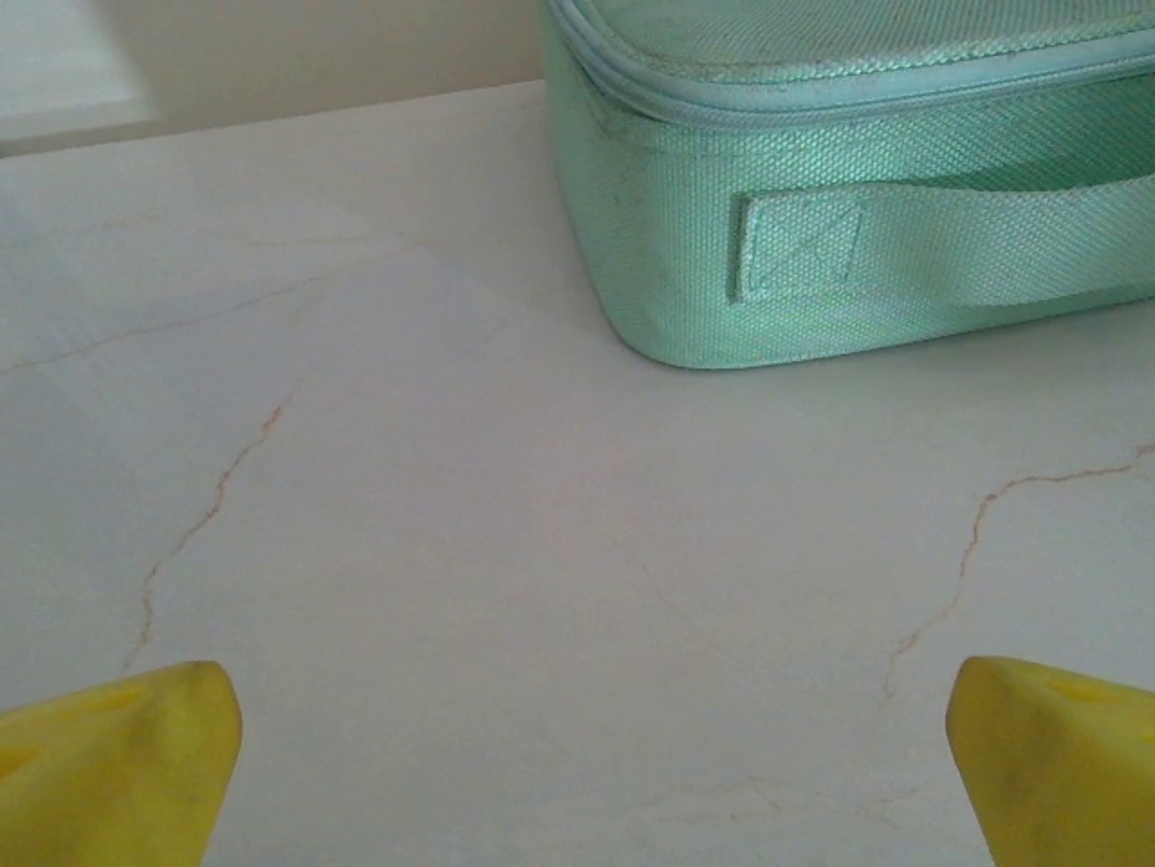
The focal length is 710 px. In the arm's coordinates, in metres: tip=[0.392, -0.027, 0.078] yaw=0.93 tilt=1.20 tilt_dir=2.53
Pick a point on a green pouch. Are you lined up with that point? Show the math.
Green pouch: at (803, 179)
Spot straight below the gripper: (616, 830)
Error right in the image: about 0.053 m
Error up in the image: about 0.121 m
Image right, in the arm's axes = (cos(yaw), sin(yaw)) = (cos(0.93), sin(0.93)) = (0.598, 0.802)
Image up, in the arm's axes = (-sin(yaw), cos(yaw)) = (-0.802, 0.598)
Move = error right * image right + error up * image up = 0.053 * (0.598, 0.802) + 0.121 * (-0.802, 0.598) = (-0.065, 0.115) m
Target = tip + move = (0.392, -0.027) + (-0.065, 0.115) = (0.327, 0.088) m
Length of the move = sqrt((-0.065)^2 + 0.115^2) = 0.132 m
Lined up (within 0.02 m)? 0.132 >= 0.02, so no
